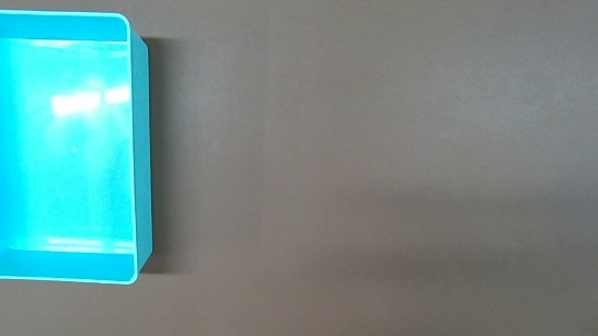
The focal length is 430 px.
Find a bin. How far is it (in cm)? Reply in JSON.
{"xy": [39, 145], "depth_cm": 59.7}
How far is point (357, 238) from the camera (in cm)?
62.6
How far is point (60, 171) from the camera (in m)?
0.60
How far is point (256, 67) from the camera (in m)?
0.58
